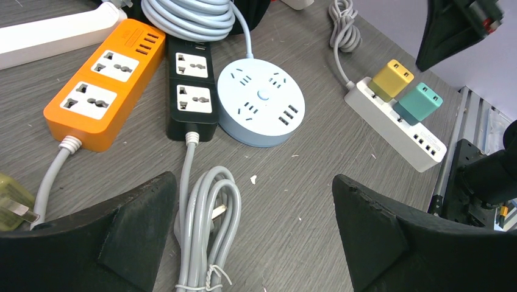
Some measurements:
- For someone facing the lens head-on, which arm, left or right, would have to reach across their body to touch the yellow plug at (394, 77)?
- right
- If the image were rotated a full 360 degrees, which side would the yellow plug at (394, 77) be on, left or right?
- right
